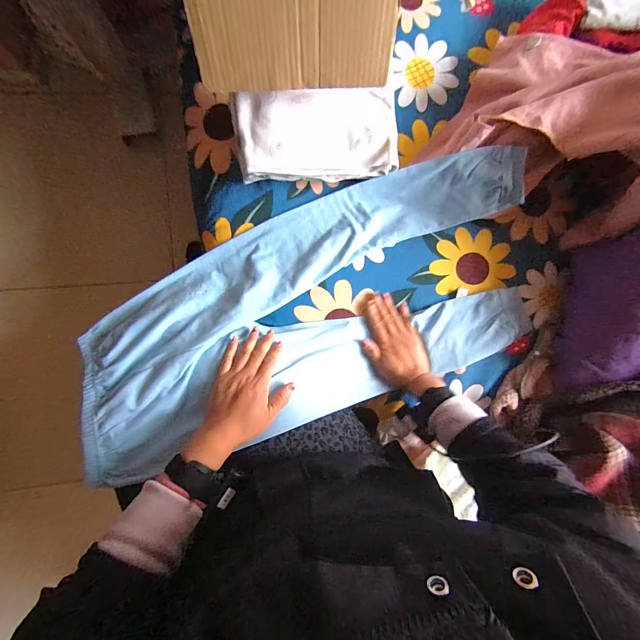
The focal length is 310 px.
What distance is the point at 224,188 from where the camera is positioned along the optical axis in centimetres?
54.1

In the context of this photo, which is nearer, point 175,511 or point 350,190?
point 175,511

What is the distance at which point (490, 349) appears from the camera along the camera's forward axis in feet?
1.76

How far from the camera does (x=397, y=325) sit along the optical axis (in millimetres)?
537

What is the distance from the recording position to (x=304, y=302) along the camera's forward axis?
544 mm

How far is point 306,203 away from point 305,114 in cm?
13.1

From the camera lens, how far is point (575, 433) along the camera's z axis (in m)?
0.47

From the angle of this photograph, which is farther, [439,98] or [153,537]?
[439,98]

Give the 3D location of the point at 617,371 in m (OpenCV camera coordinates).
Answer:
(0.445, 0.077, 0.456)

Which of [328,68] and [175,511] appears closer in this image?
[175,511]

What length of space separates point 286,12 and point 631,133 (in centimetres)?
54.6

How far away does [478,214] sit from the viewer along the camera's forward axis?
20.58 inches

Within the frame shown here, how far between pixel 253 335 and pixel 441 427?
0.32 meters

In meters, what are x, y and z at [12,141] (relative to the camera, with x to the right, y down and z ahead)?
(-0.982, -0.569, 0.976)

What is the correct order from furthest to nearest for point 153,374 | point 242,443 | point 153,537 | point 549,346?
point 549,346 > point 153,374 > point 242,443 > point 153,537

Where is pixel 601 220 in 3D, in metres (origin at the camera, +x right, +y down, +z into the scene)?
(0.461, -0.163, 0.500)

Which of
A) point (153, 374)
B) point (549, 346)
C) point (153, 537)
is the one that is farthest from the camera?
point (549, 346)

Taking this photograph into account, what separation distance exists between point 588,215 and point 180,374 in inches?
27.79

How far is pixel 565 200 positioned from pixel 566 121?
0.478ft

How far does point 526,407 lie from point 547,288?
0.21 m

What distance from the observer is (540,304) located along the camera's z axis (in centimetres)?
54.7

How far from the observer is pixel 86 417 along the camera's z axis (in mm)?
426

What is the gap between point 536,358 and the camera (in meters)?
0.52
